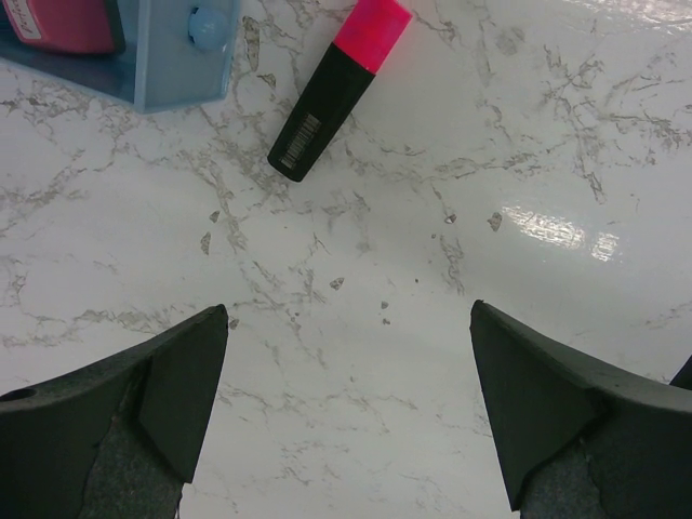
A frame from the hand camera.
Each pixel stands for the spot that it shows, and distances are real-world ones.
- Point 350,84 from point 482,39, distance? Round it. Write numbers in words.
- Seven centimetres.
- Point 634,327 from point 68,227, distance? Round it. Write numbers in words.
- Thirty-eight centimetres.
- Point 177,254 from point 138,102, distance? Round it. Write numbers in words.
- Thirteen centimetres.
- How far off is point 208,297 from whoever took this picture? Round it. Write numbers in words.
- Thirty centimetres.
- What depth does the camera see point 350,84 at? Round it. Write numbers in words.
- Twenty-two centimetres.
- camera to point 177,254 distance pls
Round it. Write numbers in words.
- Twenty-nine centimetres.
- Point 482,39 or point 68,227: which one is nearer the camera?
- Point 482,39.
